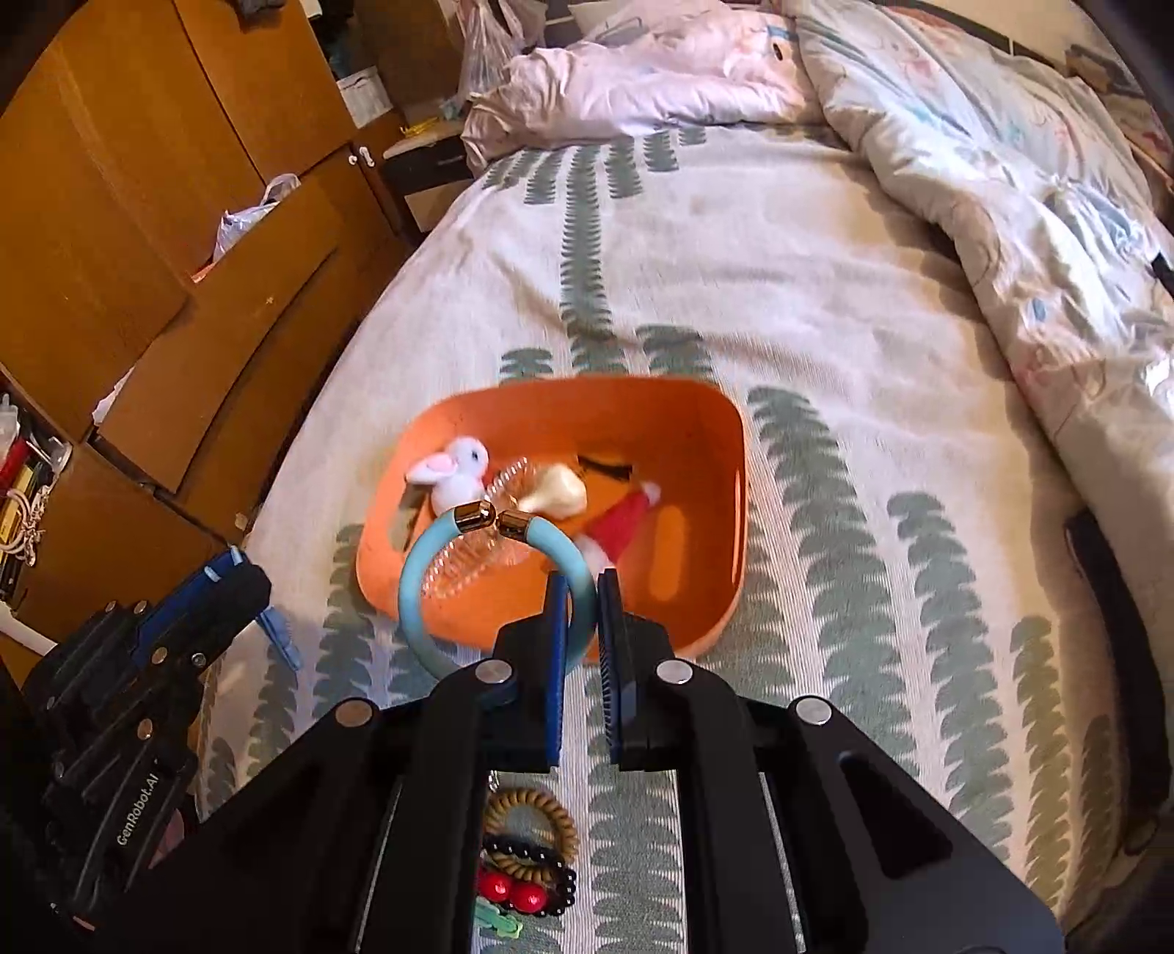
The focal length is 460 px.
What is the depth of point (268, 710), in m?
0.24
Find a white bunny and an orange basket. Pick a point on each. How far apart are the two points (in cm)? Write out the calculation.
White bunny: pixel (454, 475), depth: about 27.7 cm
Orange basket: pixel (679, 432), depth: about 26.1 cm
Gap across the image: about 13.8 cm
Depth gap = 27.7 - 26.1 = 1.6 cm
Distance = sqrt(gap across the image^2 + depth gap^2) = sqrt(13.8^2 + 1.6^2) = 13.9 cm
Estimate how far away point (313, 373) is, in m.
1.02
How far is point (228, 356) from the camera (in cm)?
71.2
